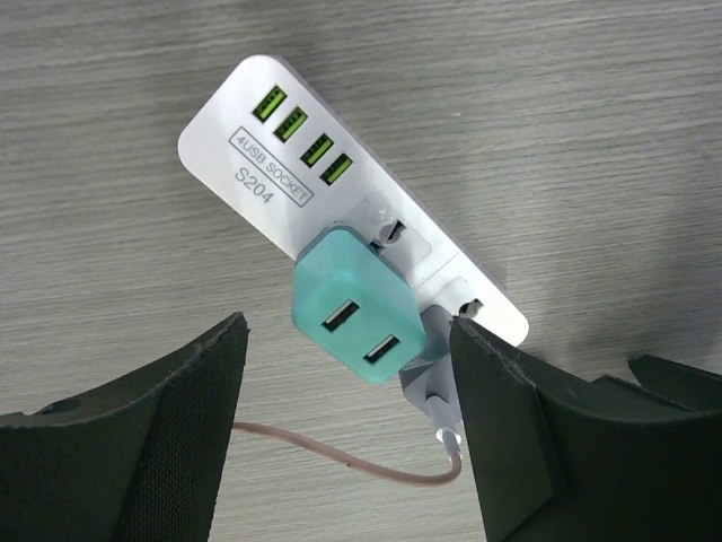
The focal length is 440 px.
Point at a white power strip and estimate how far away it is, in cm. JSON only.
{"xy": [256, 172], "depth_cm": 15.8}
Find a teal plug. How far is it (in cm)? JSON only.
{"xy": [354, 307], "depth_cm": 13.7}
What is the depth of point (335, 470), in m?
0.262
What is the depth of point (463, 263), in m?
0.178
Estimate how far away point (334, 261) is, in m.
0.140
